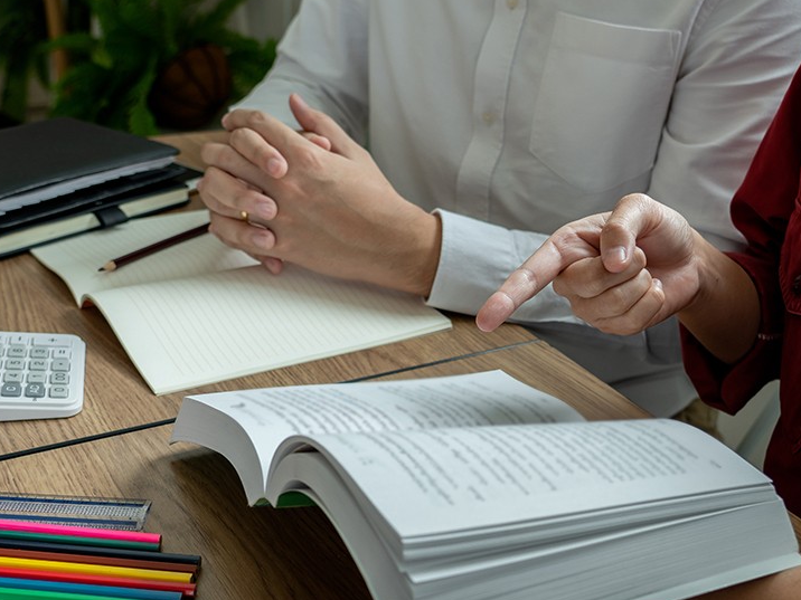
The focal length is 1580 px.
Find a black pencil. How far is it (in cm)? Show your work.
Position in the image: (153, 248)
Endpoints: (97, 270), (209, 226)
Size in the image = sqrt((209 - 97)^2 + (270 - 226)^2) = 120 px
Physical size ≈ 8.3 cm
Distance = focal length * physical size / size in the image = 1580 * 8.3 / 120 = 109.3 cm
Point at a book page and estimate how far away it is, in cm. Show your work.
Position in the image: (529, 473)
Endpoints: (304, 479), (761, 473)
Size in the image = sqrt((761 - 304)^2 + (479 - 473)^2) = 457 px
Physical size ≈ 20.8 cm
Distance = focal length * physical size / size in the image = 1580 * 20.8 / 457 = 71.9 cm
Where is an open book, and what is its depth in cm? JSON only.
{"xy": [498, 506], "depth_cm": 68.6}
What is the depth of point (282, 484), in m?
0.741
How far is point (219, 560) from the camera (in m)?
0.775
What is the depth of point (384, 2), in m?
1.300
